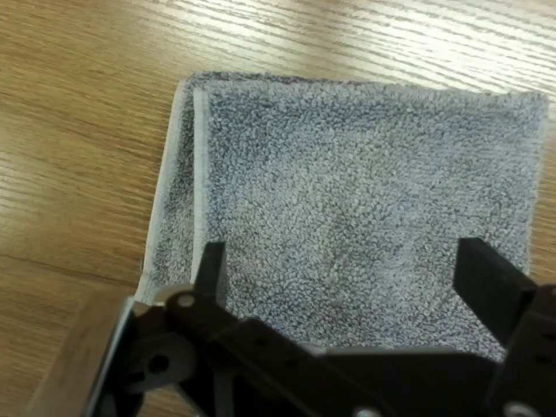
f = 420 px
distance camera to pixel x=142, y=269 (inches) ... 9.4
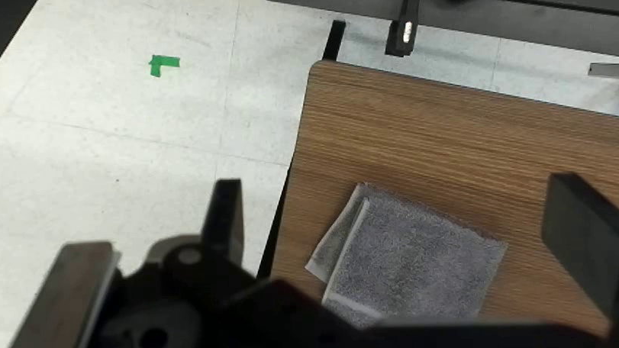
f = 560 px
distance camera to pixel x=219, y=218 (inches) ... 5.2
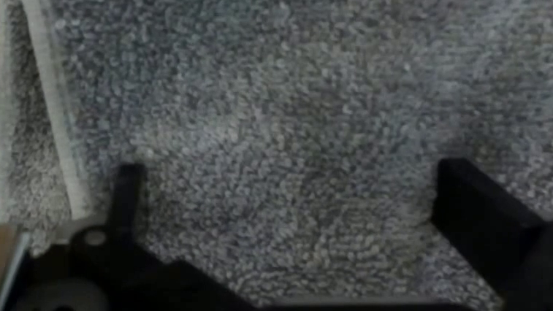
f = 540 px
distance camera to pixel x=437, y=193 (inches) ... 6.4
